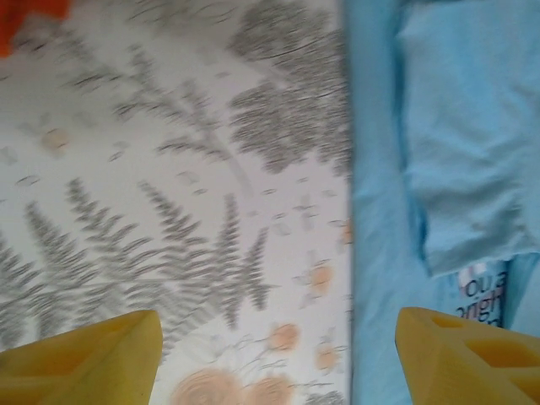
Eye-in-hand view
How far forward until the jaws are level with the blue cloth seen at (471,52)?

roughly 0.170 m

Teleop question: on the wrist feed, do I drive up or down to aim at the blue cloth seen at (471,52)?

up

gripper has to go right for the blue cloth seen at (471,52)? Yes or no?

yes

